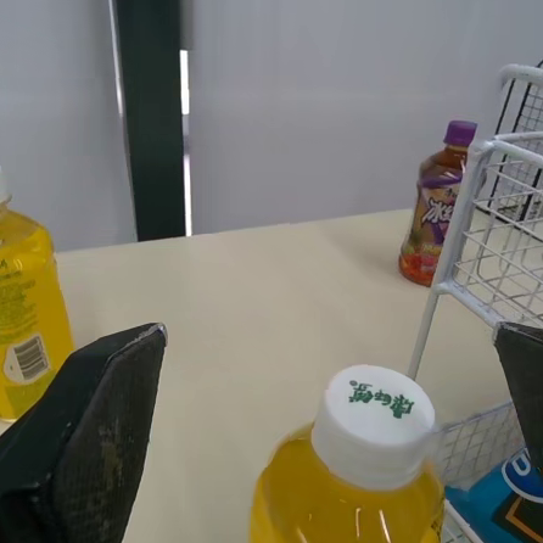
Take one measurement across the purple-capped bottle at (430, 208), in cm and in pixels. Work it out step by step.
True size ~ 15.4 cm
Endpoints: (411, 280), (454, 121)
Size in the image = sqrt((454 - 411)**2 + (280 - 121)**2) = 165 px
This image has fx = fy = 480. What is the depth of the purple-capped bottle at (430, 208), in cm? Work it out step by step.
Distance = focal length * true size / size in the image = 480 * 15.4 / 165 = 44.8 cm
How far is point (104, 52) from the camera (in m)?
0.552
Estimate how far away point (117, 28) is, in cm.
52.6
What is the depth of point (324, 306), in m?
0.435
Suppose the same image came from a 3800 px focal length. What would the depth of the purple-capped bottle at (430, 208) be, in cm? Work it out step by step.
Distance = focal length * true size / size in the image = 3800 * 15.4 / 165 = 354.7 cm
